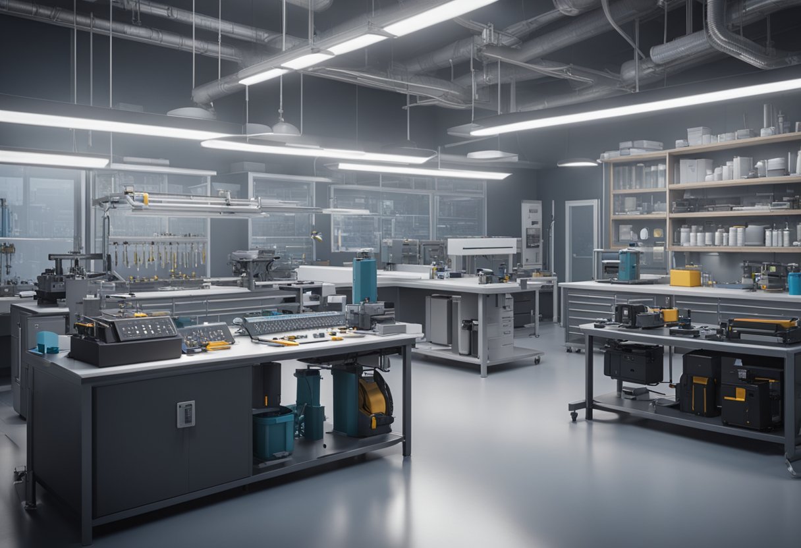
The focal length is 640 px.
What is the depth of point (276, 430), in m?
3.53
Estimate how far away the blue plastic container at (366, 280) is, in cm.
452.3
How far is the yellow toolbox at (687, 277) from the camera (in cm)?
719.9
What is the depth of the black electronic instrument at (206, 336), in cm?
350.2
